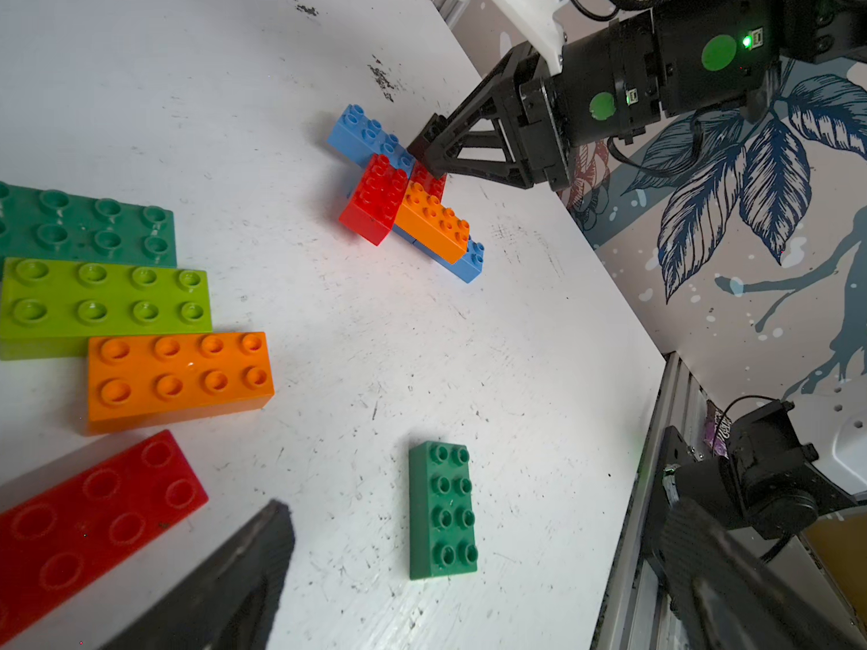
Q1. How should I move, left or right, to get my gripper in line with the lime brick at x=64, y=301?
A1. left

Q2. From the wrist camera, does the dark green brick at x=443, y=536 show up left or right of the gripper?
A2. left

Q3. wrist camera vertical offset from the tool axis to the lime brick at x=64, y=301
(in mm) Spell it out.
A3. up by twenty millimetres

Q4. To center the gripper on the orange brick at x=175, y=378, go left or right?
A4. left

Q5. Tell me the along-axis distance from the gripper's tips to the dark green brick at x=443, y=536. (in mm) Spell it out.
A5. seventy millimetres

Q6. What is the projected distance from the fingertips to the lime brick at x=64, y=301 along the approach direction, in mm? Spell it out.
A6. sixty-nine millimetres

